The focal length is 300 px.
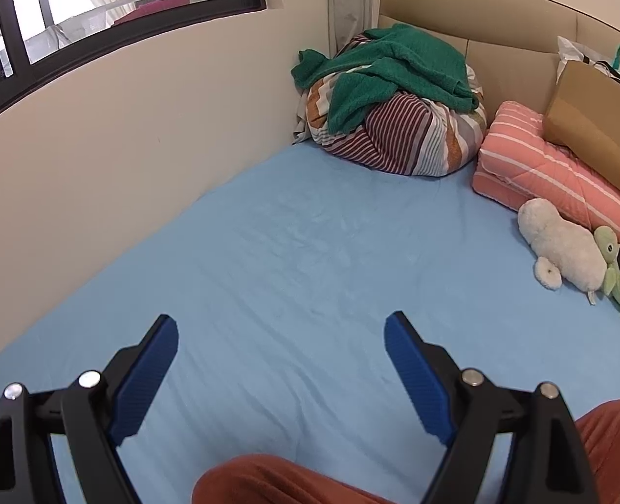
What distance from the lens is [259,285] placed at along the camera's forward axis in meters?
0.59

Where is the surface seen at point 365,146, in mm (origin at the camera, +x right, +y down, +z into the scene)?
(164, -300, 813)

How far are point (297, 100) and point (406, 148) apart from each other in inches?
17.58

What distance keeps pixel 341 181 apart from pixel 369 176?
85 mm

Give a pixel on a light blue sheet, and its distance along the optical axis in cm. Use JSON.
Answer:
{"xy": [278, 263], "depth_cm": 62.7}

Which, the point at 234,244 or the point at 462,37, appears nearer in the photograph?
the point at 234,244

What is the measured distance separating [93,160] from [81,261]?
0.26 metres

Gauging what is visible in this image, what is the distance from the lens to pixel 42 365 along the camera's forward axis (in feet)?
1.45

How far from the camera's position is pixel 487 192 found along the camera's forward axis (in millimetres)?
709

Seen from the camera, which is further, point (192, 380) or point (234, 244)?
point (234, 244)

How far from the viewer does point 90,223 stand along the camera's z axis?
1.957 feet

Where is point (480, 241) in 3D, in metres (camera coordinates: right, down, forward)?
(0.398, -0.019, 0.616)

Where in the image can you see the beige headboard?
[498, 18]

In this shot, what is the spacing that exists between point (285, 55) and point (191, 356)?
902mm

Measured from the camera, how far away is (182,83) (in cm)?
62.7

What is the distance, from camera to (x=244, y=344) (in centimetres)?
49.7

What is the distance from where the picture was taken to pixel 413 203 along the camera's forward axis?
72.6 centimetres

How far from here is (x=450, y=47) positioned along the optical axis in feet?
2.53

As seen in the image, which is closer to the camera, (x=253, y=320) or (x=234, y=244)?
(x=253, y=320)
